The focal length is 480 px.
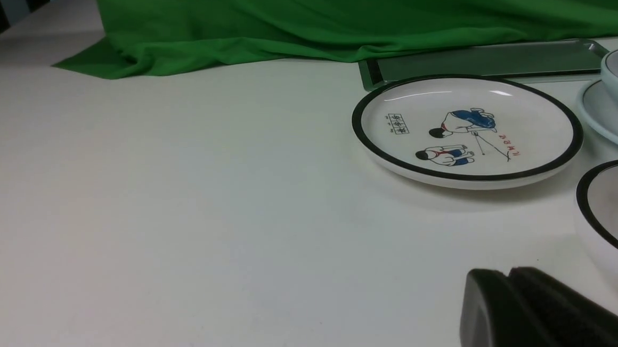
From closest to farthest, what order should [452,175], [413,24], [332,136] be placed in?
[452,175] < [332,136] < [413,24]

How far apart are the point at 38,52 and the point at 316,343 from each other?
0.634 meters

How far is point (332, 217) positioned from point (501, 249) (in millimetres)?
118

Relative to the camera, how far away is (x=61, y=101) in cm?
55.2

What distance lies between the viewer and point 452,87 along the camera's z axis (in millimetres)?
485

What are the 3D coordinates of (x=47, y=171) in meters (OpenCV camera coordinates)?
(-0.233, -0.002, 0.435)

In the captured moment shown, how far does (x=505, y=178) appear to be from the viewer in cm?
33.9

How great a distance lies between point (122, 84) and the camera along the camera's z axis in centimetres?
58.1

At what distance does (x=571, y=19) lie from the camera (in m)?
0.599

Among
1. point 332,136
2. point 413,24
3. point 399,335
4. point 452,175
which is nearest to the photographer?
point 399,335

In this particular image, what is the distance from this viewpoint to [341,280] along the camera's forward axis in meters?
0.303

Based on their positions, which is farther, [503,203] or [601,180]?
[503,203]

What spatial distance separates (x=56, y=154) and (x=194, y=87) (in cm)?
17.1

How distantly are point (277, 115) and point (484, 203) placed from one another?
229 mm

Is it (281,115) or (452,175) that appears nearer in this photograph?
(452,175)

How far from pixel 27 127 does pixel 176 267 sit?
294 millimetres

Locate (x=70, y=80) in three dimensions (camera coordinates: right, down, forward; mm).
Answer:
(-292, -114, 599)

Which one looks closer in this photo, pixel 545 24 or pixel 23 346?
pixel 23 346

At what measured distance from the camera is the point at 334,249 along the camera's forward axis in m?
0.326

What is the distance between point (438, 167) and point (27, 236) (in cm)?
31.8

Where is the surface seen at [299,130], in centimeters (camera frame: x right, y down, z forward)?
(-1.0, -4.2, 46.7)

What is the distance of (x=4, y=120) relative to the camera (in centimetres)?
52.3

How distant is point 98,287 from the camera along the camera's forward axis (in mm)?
313
